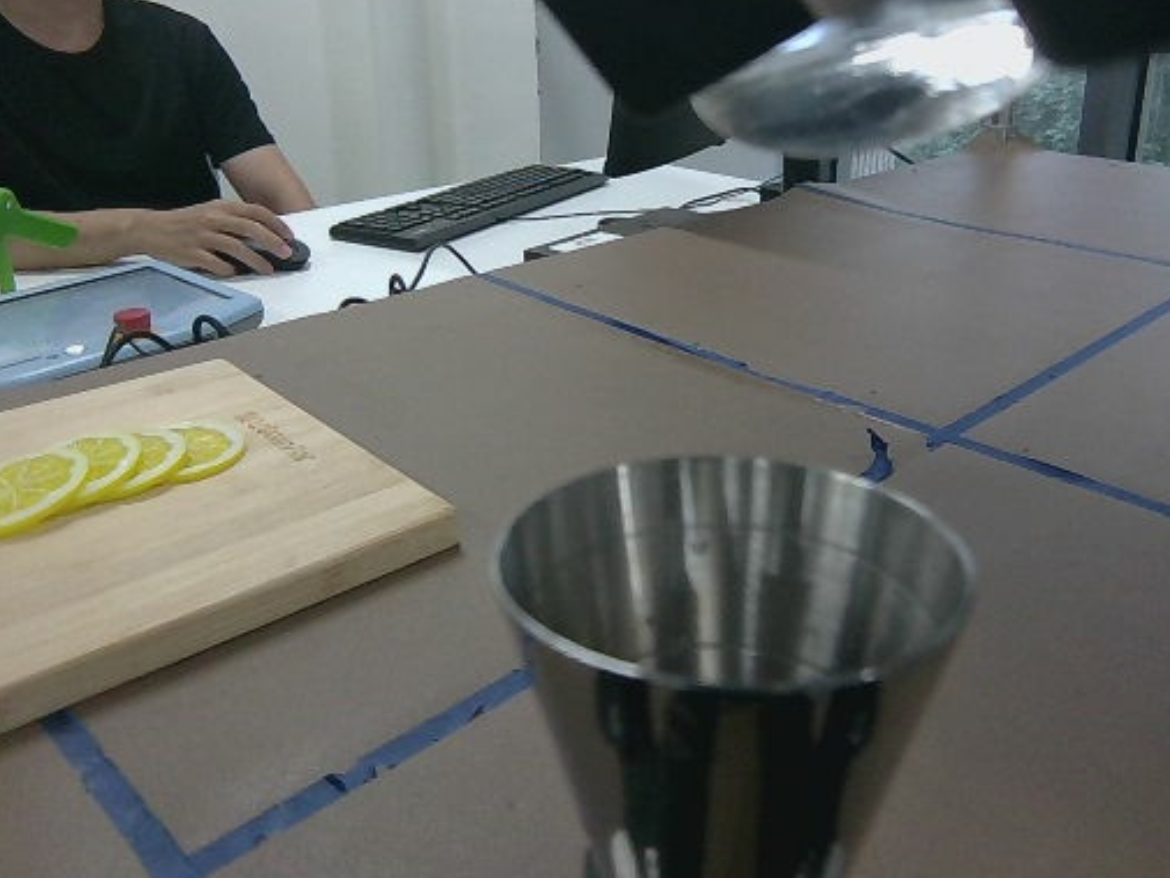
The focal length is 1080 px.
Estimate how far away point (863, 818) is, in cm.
12.2
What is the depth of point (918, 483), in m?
0.502
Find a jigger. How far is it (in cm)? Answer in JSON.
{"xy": [740, 624], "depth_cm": 15.8}
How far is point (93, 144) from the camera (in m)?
1.431
